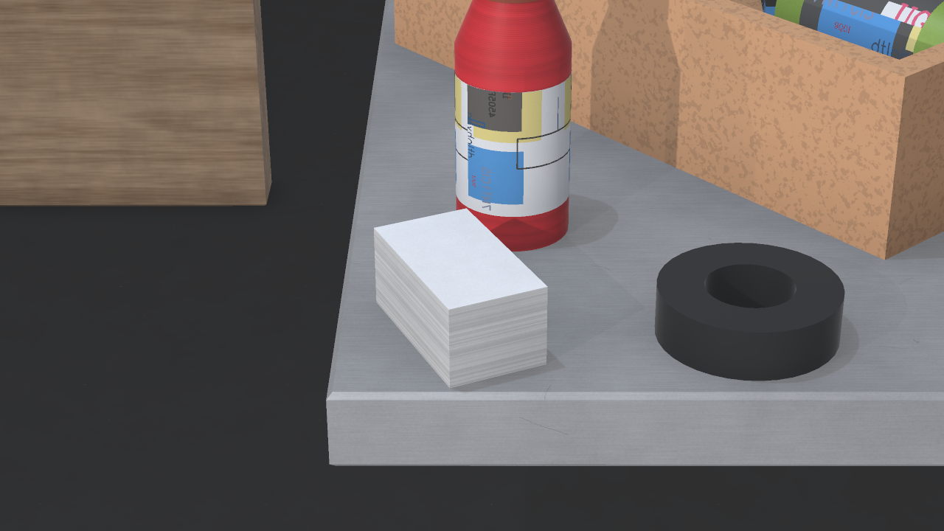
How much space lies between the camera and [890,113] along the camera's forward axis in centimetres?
68.4

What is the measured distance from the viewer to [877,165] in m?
0.697

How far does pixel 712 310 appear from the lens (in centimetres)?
63.7

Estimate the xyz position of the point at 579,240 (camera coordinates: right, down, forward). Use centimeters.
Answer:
(4.2, -1.0, 72.5)

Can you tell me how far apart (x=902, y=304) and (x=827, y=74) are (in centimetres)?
9.2

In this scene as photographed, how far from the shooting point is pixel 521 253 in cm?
71.6

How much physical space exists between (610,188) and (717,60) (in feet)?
0.226

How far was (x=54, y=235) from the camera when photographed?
2560mm

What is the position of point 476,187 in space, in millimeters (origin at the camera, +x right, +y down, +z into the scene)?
(2, -30, 710)

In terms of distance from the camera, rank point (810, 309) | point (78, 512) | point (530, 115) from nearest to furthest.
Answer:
point (810, 309) → point (530, 115) → point (78, 512)

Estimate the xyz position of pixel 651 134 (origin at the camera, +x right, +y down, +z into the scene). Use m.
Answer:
(0.076, -0.055, 0.788)

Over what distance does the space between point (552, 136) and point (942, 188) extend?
15.4 centimetres

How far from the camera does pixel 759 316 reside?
2.079 feet

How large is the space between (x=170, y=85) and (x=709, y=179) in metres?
1.861

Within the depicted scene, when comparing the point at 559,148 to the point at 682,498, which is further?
the point at 682,498

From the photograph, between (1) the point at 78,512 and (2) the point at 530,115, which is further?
(1) the point at 78,512

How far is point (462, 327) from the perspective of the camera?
2.038ft

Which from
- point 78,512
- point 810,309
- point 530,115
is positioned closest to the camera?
point 810,309

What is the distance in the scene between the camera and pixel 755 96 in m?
0.734

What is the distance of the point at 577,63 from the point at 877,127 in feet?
0.535

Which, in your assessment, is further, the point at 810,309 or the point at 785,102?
the point at 785,102

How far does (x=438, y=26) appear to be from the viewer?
34.62 inches

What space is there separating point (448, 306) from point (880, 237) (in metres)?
0.187
